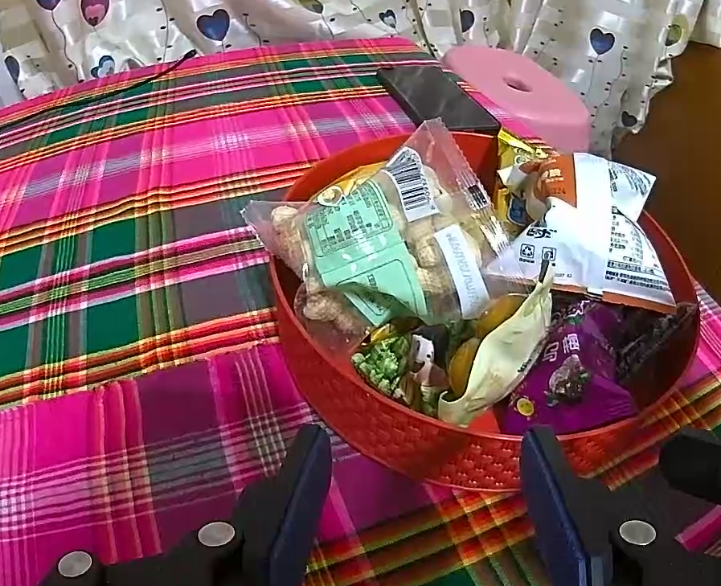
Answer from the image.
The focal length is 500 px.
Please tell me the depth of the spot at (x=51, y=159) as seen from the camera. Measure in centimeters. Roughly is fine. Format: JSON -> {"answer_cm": 39}
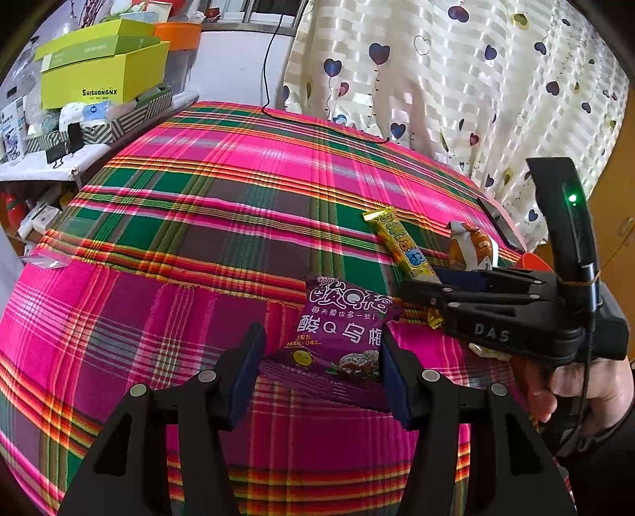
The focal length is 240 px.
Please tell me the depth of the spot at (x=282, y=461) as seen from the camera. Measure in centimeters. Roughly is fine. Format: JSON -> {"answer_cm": 10}
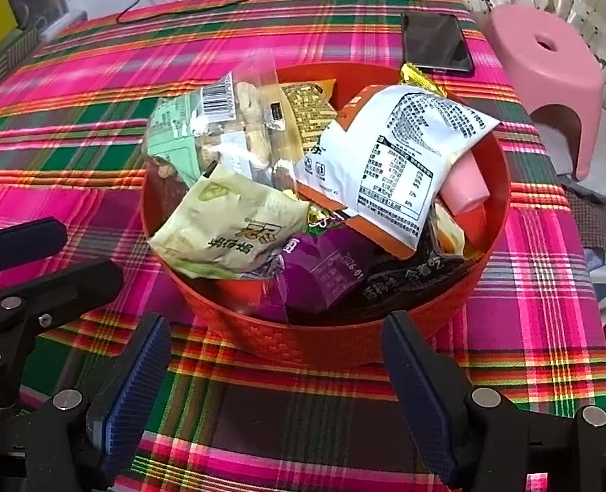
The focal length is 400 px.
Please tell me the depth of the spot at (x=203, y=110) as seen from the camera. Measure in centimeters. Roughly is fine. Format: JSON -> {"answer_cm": 19}
